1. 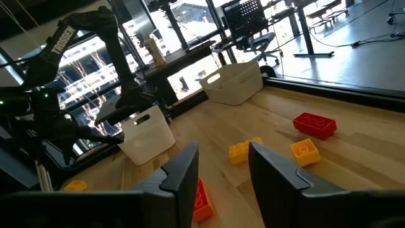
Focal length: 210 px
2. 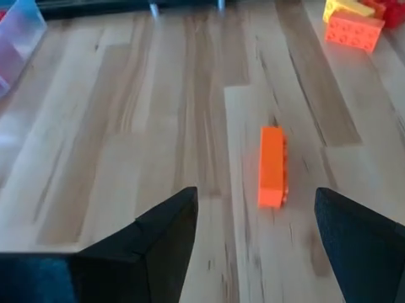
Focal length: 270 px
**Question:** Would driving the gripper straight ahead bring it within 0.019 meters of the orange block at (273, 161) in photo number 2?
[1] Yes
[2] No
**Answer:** 2

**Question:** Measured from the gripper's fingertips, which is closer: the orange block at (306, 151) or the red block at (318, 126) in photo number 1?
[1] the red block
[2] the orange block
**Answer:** 2

